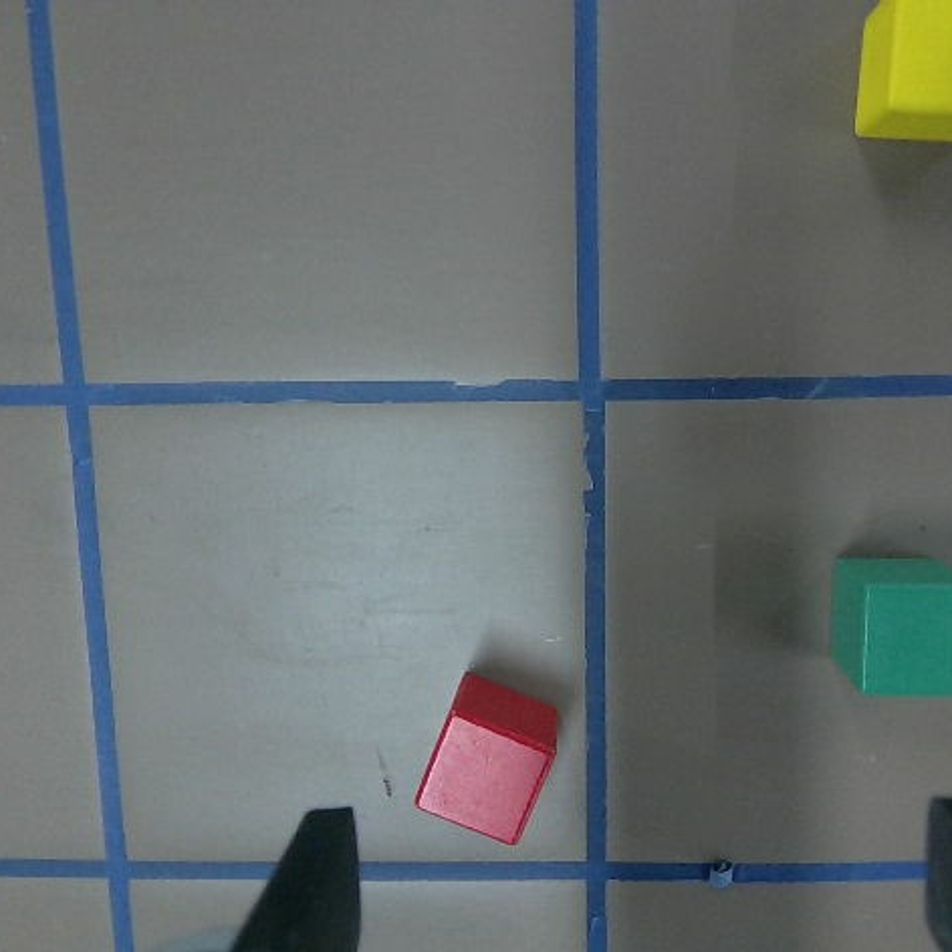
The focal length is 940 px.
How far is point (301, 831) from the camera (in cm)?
13.8
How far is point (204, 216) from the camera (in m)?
0.421
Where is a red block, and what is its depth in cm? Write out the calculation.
Pixel: (497, 747)
Edge pixels: (464, 826), (518, 691)
Apparent size = √((518 − 464)² + (826 − 691)²) = 145 px
Real size ≈ 6.6 cm
Depth = focal length × real size / apparent size = 940 × 6.6 / 145 = 42.8 cm
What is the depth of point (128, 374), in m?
0.432
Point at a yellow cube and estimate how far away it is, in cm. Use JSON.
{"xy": [940, 59], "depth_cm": 36.0}
